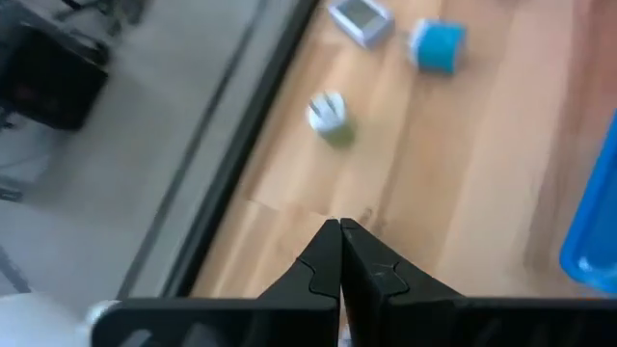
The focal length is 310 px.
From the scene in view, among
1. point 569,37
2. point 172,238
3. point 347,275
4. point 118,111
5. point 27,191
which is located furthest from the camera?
point 27,191

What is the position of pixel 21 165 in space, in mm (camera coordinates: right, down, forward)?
(-2123, -81, 2264)

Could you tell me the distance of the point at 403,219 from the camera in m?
0.224

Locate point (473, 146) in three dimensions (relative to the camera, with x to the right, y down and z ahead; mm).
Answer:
(115, -21, 220)

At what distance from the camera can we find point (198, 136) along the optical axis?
1.579 m

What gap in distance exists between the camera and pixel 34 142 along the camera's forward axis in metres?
2.287

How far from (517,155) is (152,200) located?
1.663 meters

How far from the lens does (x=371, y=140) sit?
0.255 meters

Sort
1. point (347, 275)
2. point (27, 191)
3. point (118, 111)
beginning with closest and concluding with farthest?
point (347, 275)
point (118, 111)
point (27, 191)

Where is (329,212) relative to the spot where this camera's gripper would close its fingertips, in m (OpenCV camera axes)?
(0.004, 0.010, 0.140)

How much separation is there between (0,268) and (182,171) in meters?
1.525

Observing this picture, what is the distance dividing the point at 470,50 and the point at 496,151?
3.47 inches

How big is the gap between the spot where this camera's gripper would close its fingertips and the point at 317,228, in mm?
142

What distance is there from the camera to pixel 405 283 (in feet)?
0.203

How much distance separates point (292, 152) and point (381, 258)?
0.708 ft

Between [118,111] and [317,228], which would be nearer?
[317,228]

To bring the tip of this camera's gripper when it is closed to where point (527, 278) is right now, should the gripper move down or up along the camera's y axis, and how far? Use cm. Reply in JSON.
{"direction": "down", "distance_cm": 4.1}

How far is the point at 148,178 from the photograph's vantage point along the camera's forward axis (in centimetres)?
163.6

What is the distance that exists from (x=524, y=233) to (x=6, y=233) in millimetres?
2903

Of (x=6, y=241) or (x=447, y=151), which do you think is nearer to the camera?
(x=447, y=151)

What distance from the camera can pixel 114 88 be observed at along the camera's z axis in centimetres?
209.2

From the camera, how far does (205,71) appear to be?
1.723 m

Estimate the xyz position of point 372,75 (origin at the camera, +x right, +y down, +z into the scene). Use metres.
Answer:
(0.054, -0.089, 0.275)

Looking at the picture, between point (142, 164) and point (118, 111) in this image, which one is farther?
point (118, 111)

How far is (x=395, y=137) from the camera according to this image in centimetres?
24.6

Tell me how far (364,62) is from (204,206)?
0.645 ft

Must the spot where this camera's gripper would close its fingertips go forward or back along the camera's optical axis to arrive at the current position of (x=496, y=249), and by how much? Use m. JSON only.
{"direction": "forward", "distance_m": 0.084}
